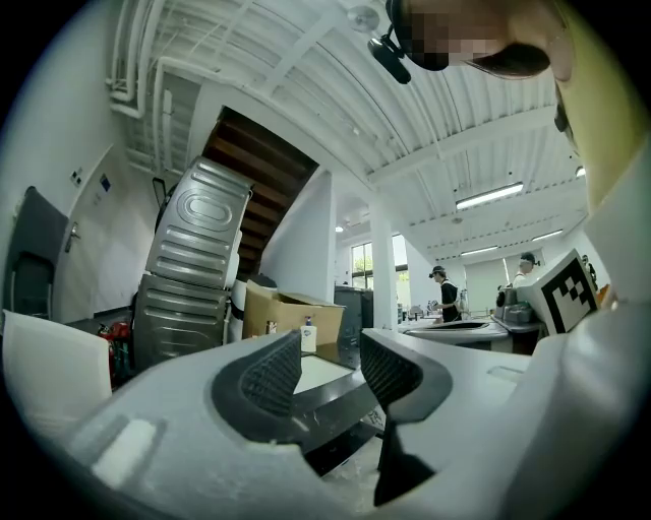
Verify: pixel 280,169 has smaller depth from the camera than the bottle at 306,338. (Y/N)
N
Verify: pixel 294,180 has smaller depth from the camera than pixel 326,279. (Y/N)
N
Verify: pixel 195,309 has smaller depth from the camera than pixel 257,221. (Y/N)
Y
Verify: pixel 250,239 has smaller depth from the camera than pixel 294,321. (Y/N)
N
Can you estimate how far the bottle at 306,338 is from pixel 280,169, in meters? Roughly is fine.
about 1.9 meters
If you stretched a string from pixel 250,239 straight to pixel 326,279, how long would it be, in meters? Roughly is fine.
about 1.5 meters
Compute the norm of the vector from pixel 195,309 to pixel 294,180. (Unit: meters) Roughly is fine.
about 1.8 meters
